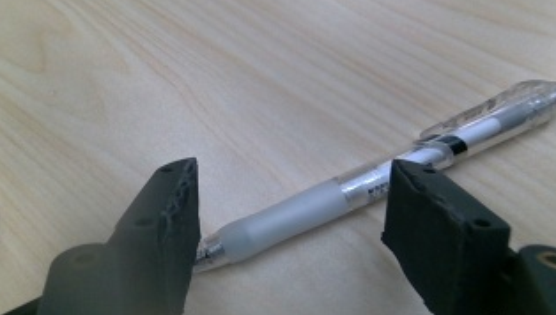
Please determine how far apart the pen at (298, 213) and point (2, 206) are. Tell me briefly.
10.2cm
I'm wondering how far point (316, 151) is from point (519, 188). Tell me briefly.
Roughly 6.7cm.
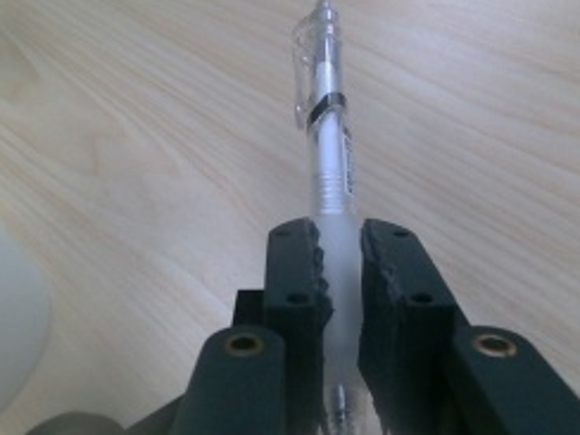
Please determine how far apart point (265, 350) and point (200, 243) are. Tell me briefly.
12.8cm
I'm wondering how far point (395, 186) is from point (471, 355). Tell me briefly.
Roughly 13.6cm.
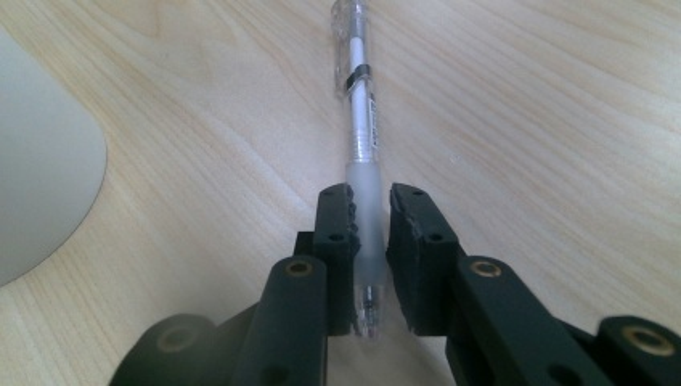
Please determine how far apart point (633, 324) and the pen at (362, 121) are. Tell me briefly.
9.1cm
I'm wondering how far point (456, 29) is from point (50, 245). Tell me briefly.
Roughly 17.6cm.
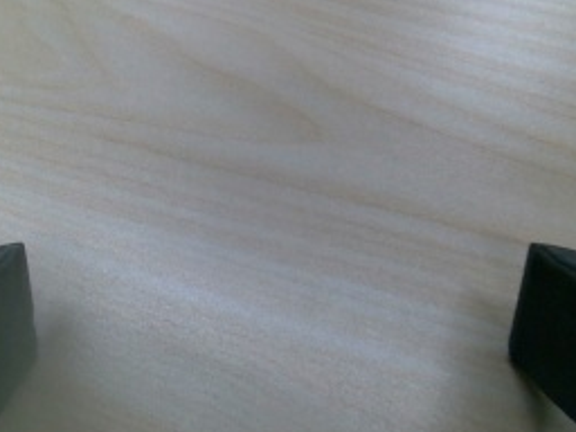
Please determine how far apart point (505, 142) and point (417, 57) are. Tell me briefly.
3.3cm
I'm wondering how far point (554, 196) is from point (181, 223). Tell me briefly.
Roughly 8.6cm.
